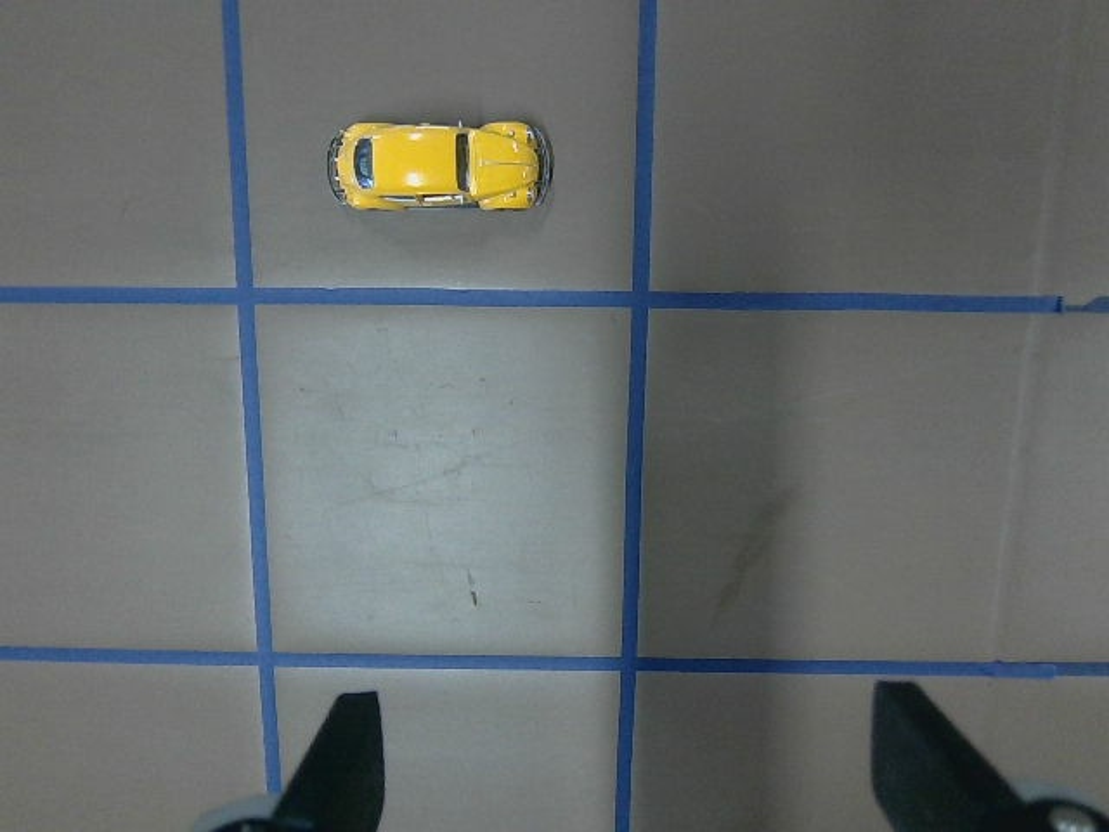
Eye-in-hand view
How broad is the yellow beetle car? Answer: 4.3 centimetres.
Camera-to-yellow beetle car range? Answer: 43.9 centimetres.
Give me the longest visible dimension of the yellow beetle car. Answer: 12.7 centimetres.
